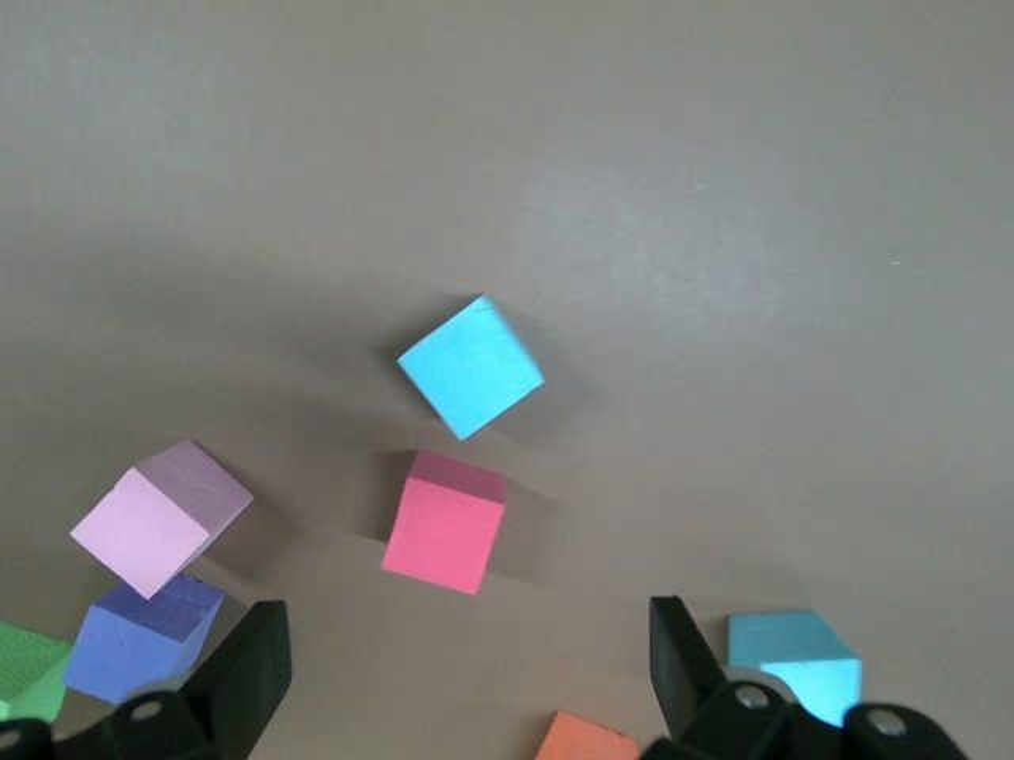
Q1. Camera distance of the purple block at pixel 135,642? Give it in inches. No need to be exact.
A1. Approximately 14 inches.

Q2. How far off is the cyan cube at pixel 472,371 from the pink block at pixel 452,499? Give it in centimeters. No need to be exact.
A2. It's about 8 centimeters.

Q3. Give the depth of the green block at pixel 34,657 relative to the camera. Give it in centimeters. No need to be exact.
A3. About 42 centimeters.

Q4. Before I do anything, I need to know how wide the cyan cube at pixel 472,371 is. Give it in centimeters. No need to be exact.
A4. Close to 6 centimeters.

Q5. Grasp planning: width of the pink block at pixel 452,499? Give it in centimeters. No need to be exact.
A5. 6 centimeters

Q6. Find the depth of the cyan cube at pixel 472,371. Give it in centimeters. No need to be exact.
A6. Roughly 34 centimeters from the viewpoint.

